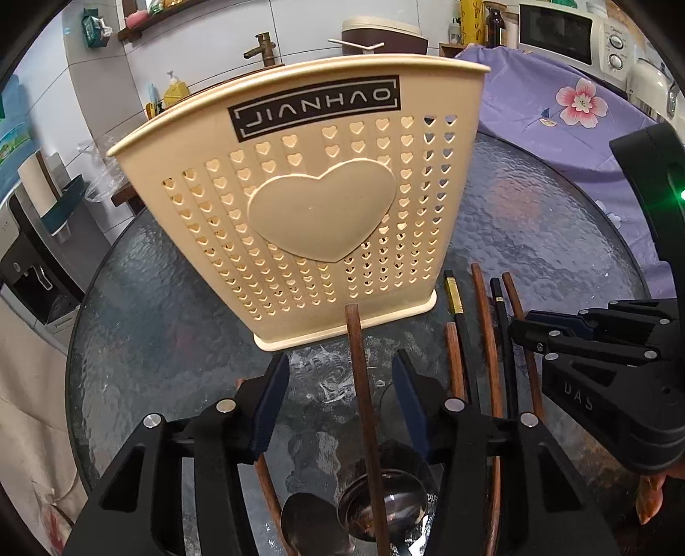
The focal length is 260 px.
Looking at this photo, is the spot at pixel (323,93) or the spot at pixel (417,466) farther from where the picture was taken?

the spot at pixel (417,466)

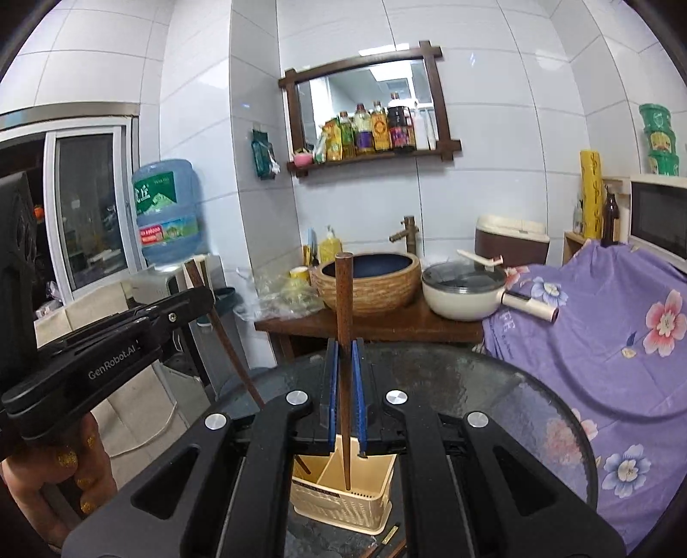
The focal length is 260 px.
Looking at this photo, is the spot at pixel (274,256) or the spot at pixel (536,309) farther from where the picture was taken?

the spot at pixel (274,256)

